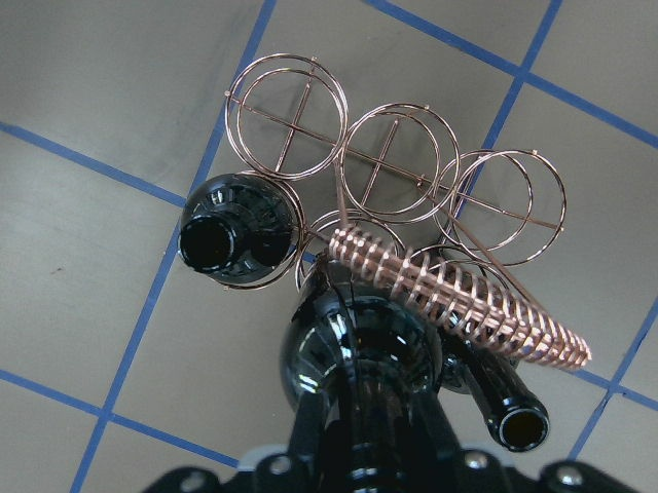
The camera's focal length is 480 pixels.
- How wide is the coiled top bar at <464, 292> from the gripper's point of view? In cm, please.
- 2.1 cm
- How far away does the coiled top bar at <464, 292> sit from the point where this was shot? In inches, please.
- 6.2 in
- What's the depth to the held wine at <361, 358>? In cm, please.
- 17.1 cm
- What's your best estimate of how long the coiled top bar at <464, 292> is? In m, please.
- 0.097 m
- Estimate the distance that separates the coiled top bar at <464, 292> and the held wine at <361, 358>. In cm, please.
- 4.4 cm
